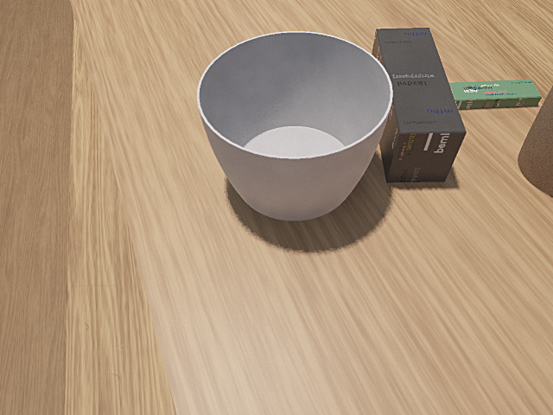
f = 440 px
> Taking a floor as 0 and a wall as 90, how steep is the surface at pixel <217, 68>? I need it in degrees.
88
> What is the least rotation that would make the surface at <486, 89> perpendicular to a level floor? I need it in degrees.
90
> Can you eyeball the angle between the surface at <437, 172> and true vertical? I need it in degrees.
0
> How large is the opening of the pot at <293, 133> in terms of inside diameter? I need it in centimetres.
12.3
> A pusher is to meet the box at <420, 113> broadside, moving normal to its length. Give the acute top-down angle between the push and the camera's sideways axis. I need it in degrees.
3
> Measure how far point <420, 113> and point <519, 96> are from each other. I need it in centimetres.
13.4
